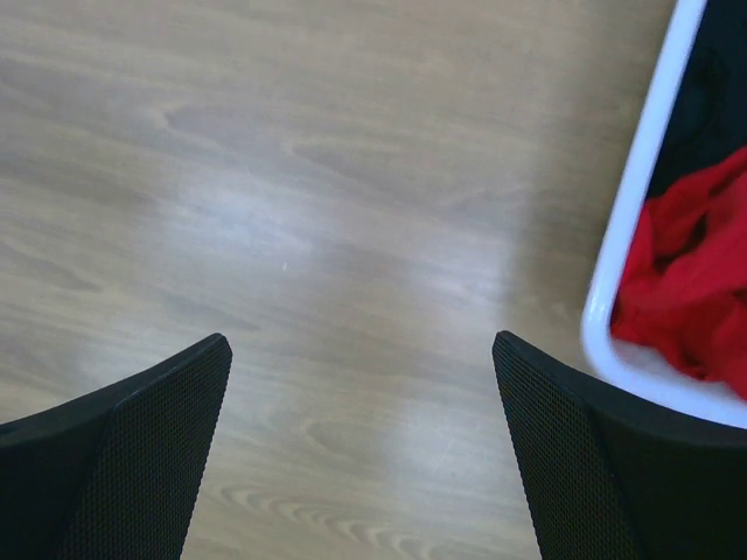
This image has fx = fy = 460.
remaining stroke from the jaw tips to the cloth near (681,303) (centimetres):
7
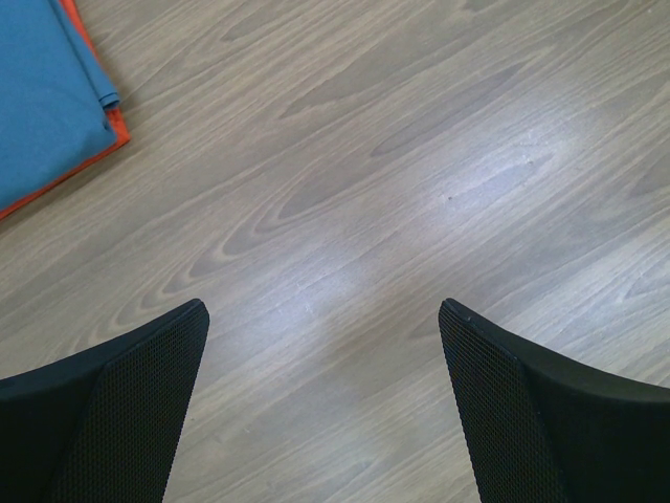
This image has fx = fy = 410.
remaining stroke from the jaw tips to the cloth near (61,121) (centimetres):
21
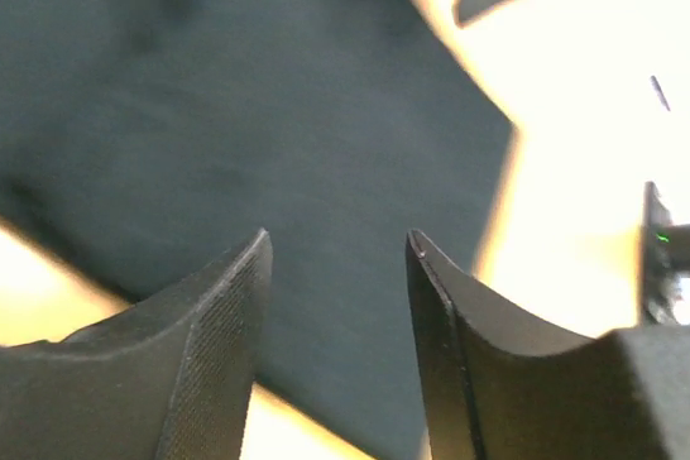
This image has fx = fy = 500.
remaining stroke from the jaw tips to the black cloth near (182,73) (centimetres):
8
